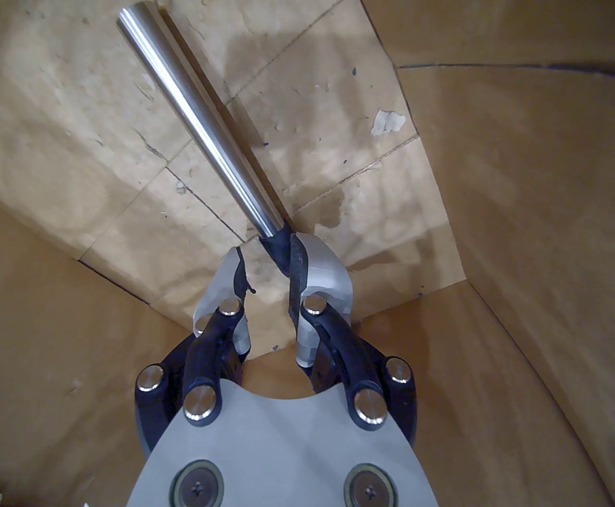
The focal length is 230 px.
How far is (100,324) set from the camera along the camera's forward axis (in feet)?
0.543

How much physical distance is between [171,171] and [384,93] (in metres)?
0.110

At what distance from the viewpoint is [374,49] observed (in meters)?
0.090

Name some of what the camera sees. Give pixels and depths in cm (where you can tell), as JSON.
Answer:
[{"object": "box", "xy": [529, 192]}, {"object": "steel rod", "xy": [202, 125], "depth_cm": 9.9}]

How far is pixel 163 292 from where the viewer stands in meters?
0.182

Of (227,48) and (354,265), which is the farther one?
(354,265)

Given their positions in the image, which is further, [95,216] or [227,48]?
[95,216]

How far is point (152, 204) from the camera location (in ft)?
0.437

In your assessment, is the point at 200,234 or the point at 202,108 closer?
the point at 202,108

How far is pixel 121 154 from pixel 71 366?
140 mm

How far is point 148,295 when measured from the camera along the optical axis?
0.185m

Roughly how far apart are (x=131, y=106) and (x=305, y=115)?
0.078m

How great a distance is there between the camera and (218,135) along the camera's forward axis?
4.05 inches

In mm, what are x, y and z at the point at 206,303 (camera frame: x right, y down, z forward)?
(-33, 22, 88)

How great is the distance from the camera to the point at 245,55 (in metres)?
0.093

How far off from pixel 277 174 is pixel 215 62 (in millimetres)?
54

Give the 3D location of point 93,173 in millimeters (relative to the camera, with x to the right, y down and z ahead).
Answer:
(-109, -39, 124)

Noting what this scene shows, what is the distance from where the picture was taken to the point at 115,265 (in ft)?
0.549
